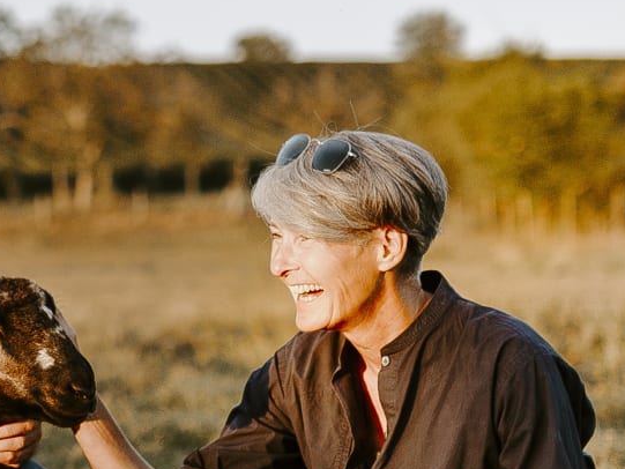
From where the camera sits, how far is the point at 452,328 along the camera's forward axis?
13.3 feet

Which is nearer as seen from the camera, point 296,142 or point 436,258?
point 296,142

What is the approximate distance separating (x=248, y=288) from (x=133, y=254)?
18.4 metres

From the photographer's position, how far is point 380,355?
4.22m

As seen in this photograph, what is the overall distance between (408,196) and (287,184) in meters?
0.29

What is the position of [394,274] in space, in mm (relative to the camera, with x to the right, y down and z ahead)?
(187, 97, 4127)

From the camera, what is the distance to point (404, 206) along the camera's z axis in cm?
400

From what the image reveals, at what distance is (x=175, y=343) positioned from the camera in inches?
655

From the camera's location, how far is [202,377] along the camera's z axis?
13868 mm

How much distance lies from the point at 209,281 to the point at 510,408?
26.2m

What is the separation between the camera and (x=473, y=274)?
32.8 metres

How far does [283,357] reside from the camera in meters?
4.46

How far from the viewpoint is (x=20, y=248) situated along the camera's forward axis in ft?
161

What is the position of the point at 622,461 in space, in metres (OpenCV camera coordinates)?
(1.71, 1.30, 9.96)

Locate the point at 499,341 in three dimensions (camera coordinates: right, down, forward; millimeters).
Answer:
(417, 248, 3970)

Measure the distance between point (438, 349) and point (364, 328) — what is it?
0.68 feet

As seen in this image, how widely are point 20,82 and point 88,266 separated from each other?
39464mm

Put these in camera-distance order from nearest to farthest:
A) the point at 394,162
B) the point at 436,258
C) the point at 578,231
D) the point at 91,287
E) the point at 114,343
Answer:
the point at 394,162 → the point at 114,343 → the point at 91,287 → the point at 436,258 → the point at 578,231

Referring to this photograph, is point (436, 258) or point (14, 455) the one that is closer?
point (14, 455)

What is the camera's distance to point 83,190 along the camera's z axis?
75.8 metres

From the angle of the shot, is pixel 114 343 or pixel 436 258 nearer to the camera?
pixel 114 343

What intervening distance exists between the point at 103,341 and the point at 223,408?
14.6 ft

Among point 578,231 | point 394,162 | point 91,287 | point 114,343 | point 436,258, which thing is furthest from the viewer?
point 578,231
